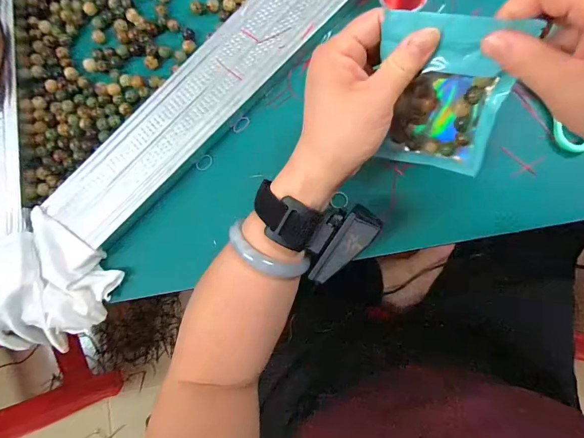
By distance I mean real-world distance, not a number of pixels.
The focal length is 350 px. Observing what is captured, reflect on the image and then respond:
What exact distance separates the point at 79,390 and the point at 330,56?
129.6 cm

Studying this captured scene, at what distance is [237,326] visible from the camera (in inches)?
11.47

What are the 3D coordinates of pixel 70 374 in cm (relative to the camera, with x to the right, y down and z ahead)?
(-67.6, 47.6, 109.0)

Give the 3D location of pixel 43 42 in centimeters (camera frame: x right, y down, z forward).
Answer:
(-26.0, -18.5, 37.4)

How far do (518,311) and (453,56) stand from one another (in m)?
0.413

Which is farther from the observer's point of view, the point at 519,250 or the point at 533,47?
the point at 519,250

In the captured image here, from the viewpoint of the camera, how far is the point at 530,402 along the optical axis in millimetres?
208

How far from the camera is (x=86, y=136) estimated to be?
36.1 centimetres

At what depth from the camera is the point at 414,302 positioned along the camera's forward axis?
533 millimetres

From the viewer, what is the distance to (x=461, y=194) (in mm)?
324

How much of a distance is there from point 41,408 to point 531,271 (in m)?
1.274

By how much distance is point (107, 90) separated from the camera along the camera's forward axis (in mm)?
359

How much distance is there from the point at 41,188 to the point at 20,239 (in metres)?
0.053

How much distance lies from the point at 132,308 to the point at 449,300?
1.076m

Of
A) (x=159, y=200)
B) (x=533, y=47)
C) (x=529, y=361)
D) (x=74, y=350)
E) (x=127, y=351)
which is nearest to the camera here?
(x=533, y=47)

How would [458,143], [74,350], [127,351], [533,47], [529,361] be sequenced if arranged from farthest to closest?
1. [127,351]
2. [74,350]
3. [529,361]
4. [458,143]
5. [533,47]

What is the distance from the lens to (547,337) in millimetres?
469

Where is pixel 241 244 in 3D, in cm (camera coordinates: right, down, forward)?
(-3.7, 1.9, 26.3)

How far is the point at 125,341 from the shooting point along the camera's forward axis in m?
1.238

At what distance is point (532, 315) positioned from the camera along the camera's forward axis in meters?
0.479

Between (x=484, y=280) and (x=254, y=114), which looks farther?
(x=484, y=280)

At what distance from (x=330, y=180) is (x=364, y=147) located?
1.27 inches
